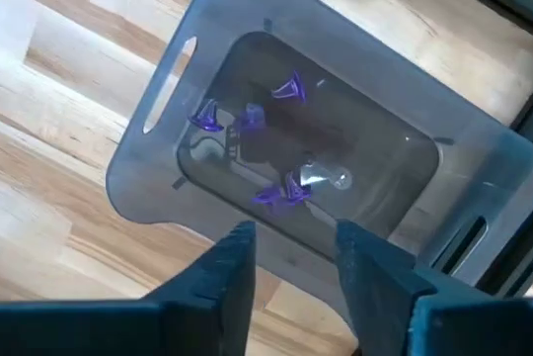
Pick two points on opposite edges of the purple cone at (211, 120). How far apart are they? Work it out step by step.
Actual size ≈ 2.0 cm
Endpoints: (201, 109), (221, 130)
Apparent size = √((221 - 201)² + (130 - 109)²) = 29 px
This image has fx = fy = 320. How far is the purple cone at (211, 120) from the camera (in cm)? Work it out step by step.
Distance = focal length · actual size / apparent size = 320 · 2.0 / 29 = 22.1 cm
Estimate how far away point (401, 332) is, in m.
0.064
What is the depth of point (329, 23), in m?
0.218
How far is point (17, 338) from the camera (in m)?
0.035
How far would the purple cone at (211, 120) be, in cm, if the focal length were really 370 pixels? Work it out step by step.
Distance = focal length · actual size / apparent size = 370 · 2.0 / 29 = 25.5 cm
